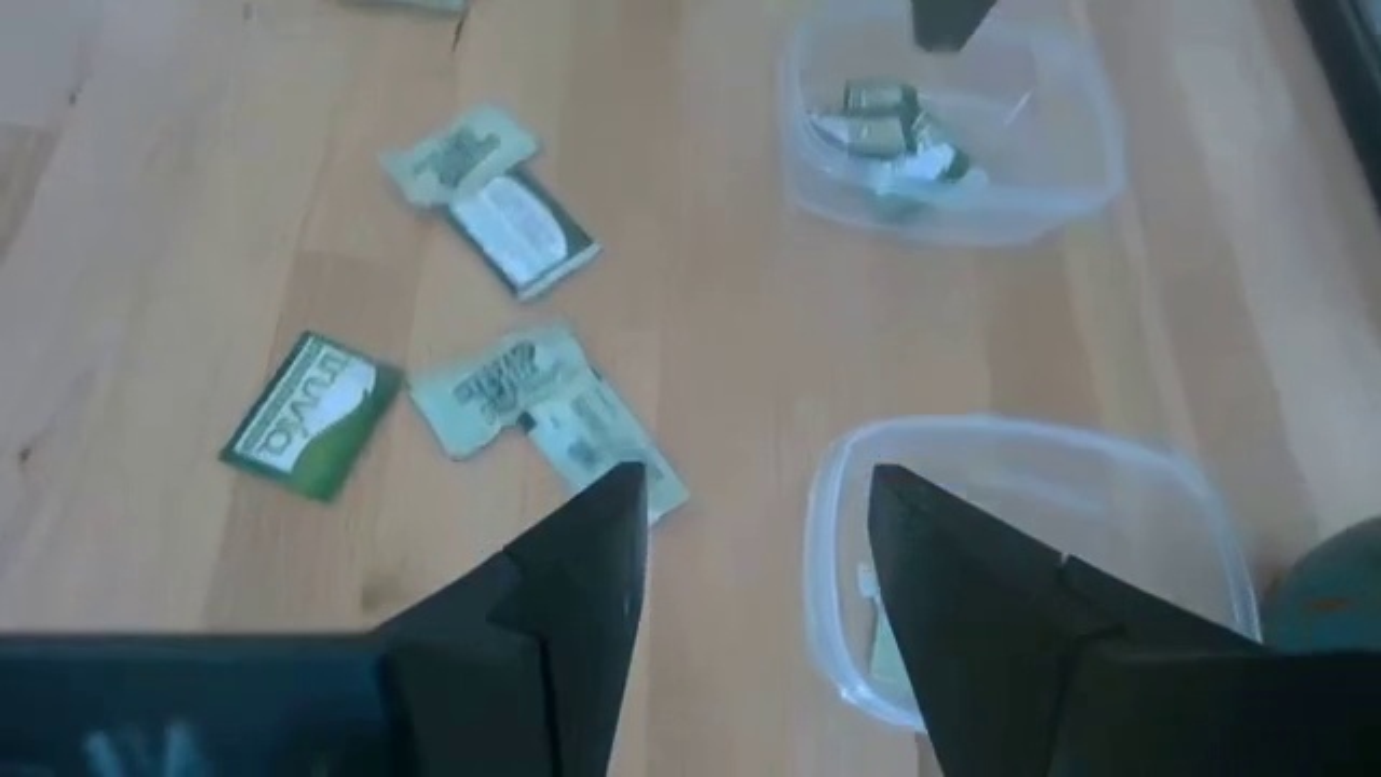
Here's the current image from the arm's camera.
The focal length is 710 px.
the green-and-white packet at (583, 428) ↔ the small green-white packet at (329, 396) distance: 9.0 cm.
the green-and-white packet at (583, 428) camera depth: 25.8 cm.
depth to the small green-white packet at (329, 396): 24.7 cm.
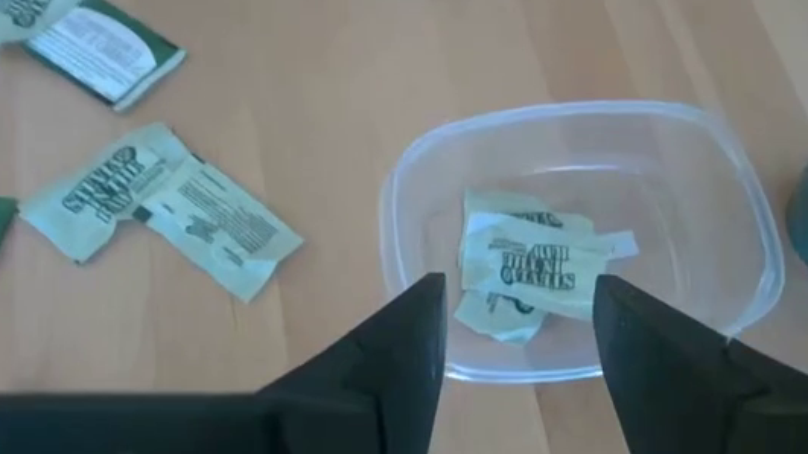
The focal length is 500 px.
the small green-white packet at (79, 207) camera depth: 19.6 cm.
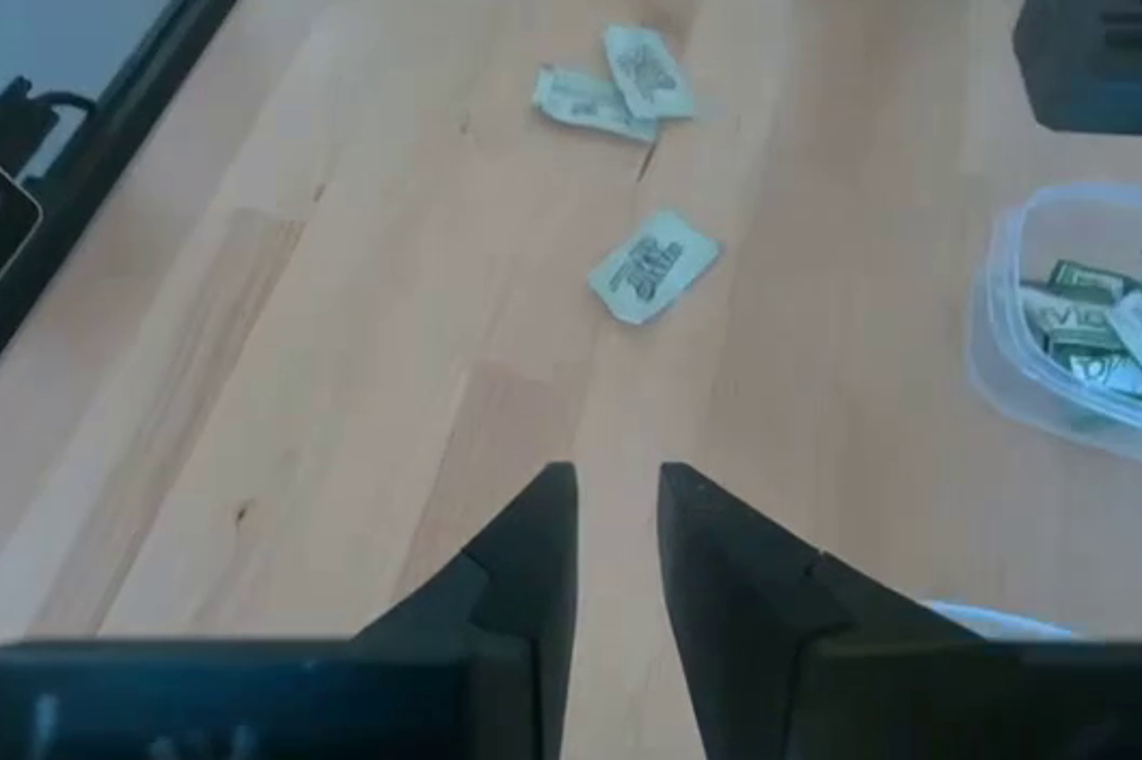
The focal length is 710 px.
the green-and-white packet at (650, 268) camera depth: 30.6 cm.
